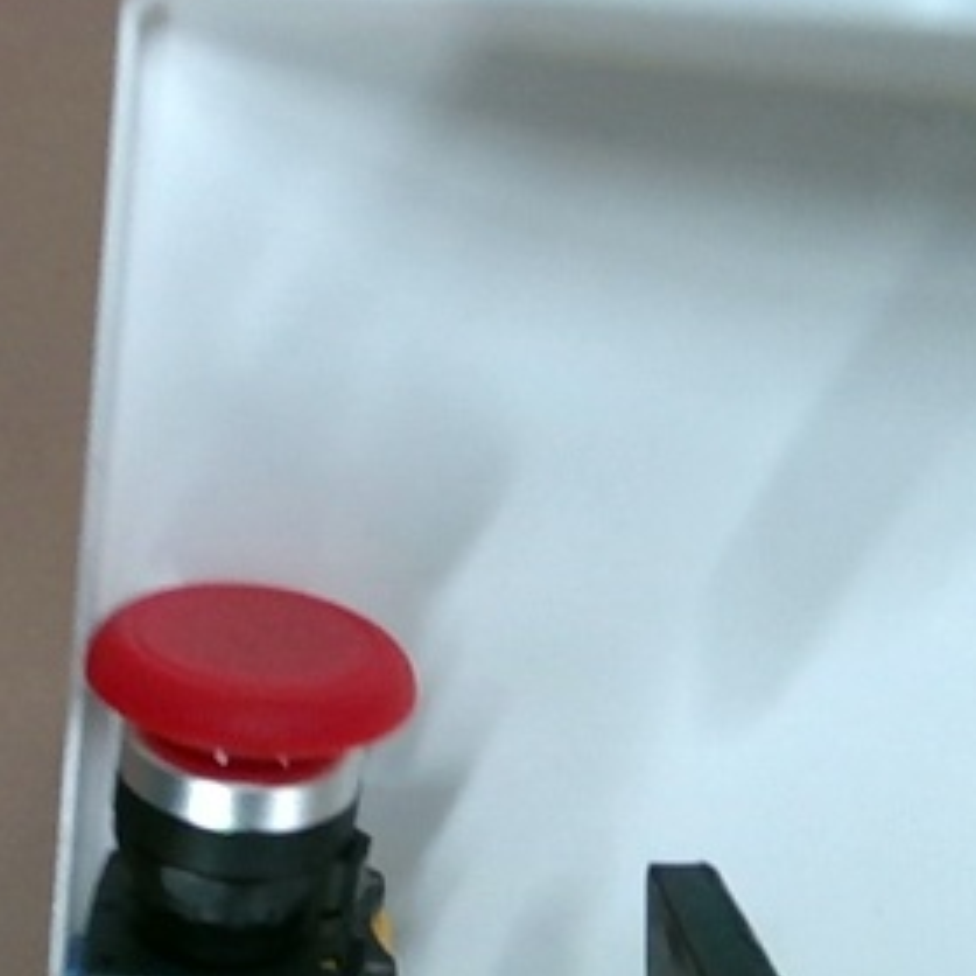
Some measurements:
**Check the length of the red button. Round it.**
4cm

